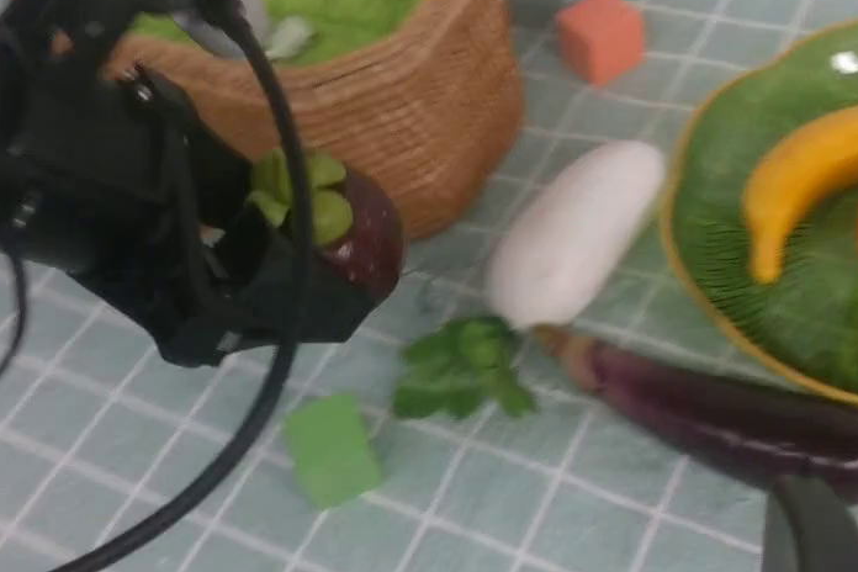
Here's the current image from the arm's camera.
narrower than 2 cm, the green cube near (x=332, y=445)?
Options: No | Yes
No
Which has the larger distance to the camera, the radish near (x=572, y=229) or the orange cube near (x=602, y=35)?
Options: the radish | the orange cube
the orange cube
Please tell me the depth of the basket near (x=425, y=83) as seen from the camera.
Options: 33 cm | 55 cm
55 cm
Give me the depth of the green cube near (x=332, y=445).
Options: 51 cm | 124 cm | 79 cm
51 cm
